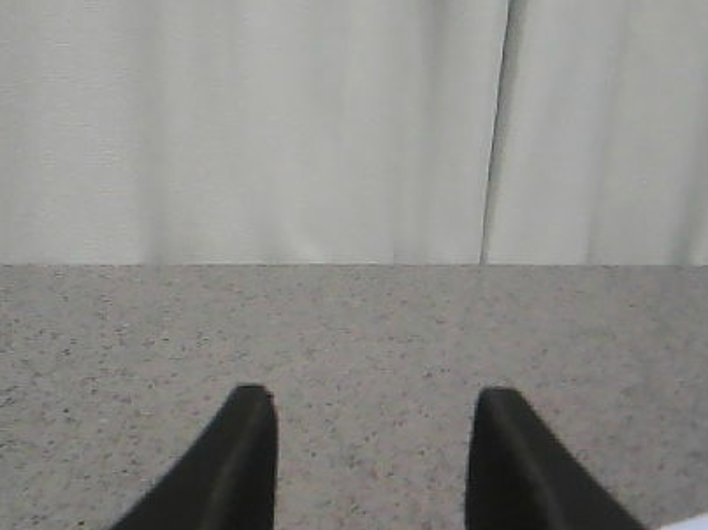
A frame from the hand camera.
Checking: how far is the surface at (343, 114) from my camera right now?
620 millimetres from the camera.
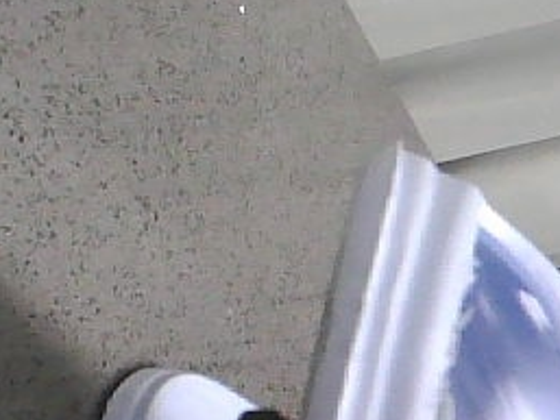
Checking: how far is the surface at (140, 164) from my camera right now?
425 millimetres from the camera.
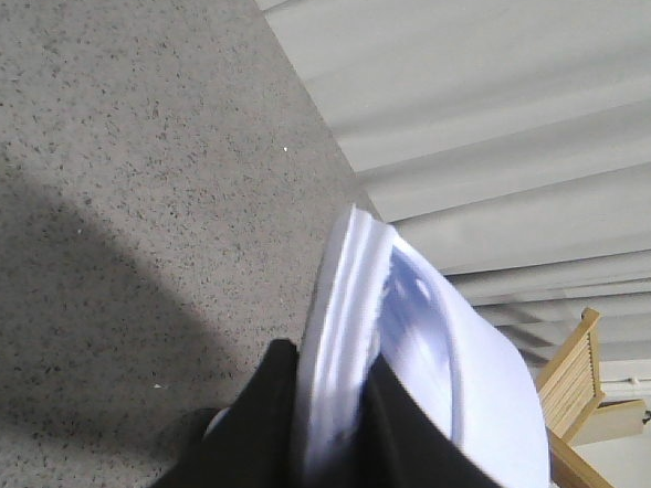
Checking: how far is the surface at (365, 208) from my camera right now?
736 millimetres from the camera.
